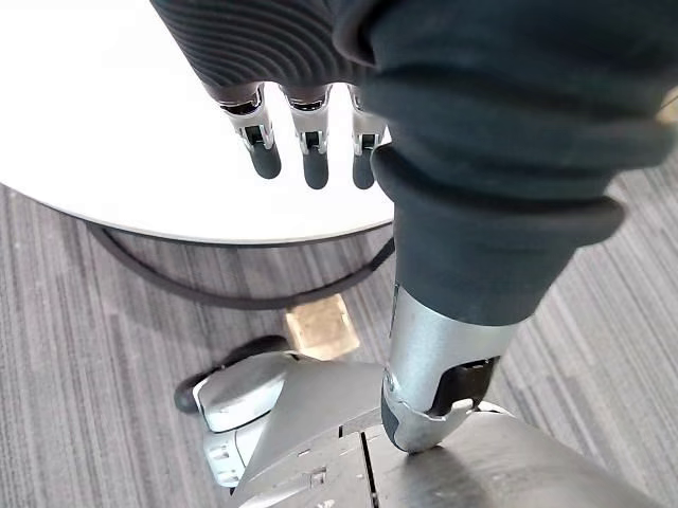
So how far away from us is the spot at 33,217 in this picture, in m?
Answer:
0.57 m
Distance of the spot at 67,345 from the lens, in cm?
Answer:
51 cm
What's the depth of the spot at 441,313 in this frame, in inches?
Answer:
3 in
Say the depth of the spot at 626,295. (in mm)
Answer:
747 mm
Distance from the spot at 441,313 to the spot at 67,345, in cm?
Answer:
65 cm
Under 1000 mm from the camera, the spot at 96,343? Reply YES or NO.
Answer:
YES
